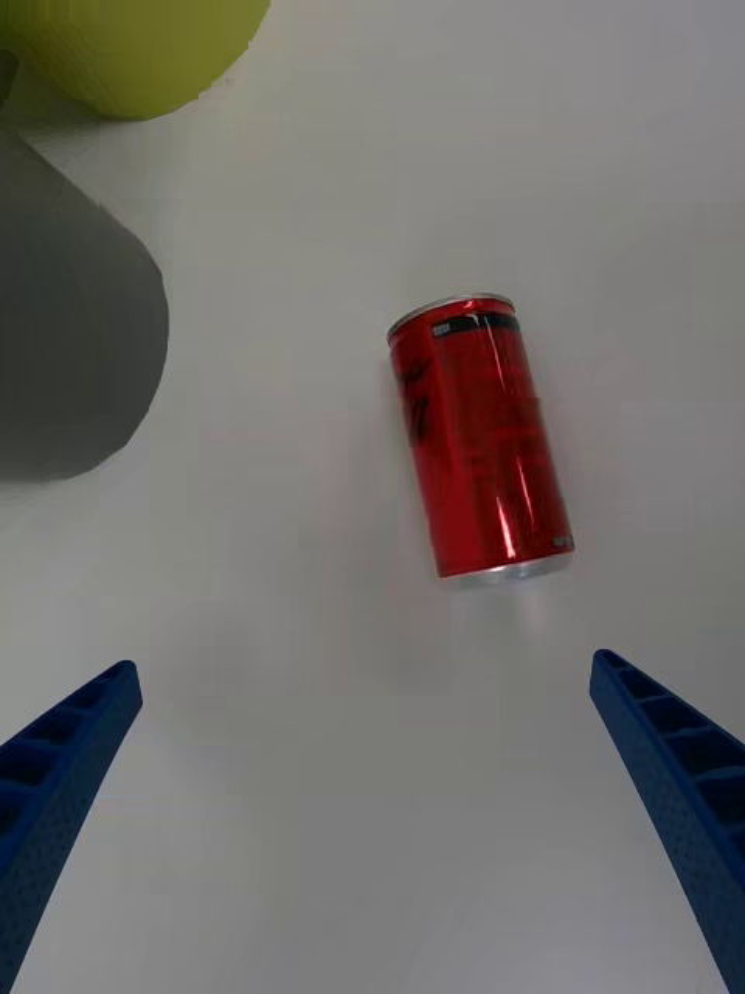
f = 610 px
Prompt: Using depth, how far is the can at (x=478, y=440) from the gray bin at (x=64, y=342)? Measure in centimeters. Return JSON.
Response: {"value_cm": 17.9}

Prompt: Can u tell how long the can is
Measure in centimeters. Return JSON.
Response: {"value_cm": 10.3}

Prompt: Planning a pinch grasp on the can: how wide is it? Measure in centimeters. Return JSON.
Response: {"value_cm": 5.0}

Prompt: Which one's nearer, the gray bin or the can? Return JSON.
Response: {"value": "can"}

